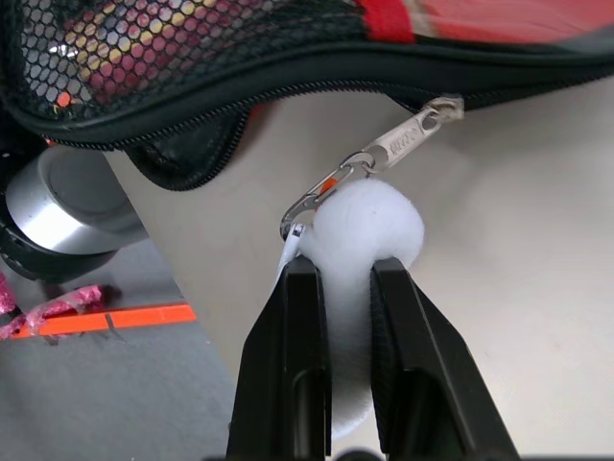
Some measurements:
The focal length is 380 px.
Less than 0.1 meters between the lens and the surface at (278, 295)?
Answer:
yes
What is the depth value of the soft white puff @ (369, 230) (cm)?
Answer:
8.3
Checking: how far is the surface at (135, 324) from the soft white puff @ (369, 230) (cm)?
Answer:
95.2
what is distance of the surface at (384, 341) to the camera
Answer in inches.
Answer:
2.7
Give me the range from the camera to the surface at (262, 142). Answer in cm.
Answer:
17.8
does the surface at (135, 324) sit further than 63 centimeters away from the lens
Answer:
yes
